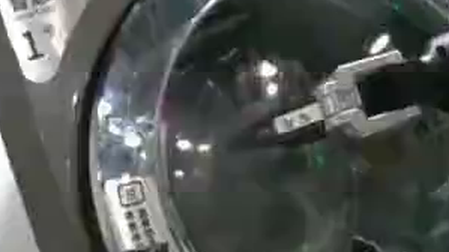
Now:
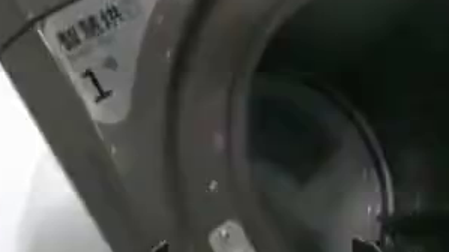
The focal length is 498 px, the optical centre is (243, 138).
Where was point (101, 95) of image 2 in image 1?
[34, 55]
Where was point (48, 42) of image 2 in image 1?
[1, 1]
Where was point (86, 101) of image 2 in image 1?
[20, 57]
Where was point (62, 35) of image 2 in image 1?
out of view
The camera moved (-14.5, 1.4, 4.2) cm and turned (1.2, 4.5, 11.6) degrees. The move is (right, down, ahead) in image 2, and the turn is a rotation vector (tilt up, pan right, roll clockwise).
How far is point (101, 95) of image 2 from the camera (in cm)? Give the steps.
In image 1: (34, 55)
Lens distortion: small
Corrected for the turn = (34, 55) rotated by (-1.2, -4.5, -11.6) degrees = (-25, 112)
Disparity in x = -25 - 101 = -126 px
Pixels from centre = -25 - 243 = -268 px
Depth = (focal length * move right - pixels from centre * move ahead) / disparity = (498 * (-14.5) - (-268) * 4.2) / (-126) = (-7221 - (-1125.6)) / (-126) = -6095.4 / (-126) = 48.4 cm
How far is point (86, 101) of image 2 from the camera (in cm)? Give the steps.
In image 1: (20, 57)
Lens distortion: small
Corrected for the turn = (20, 57) rotated by (-1.2, -4.5, -11.6) degrees = (-39, 117)
Disparity in x = -39 - 86 = -125 px
Pixels from centre = -39 - 243 = -282 px
Depth = (focal length * move right - pixels from centre * move ahead) / disparity = (498 * (-14.5) - (-282) * 4.2) / (-125) = (-7221 - (-1184.4)) / (-125) = -6036.6 / (-125) = 48.3 cm
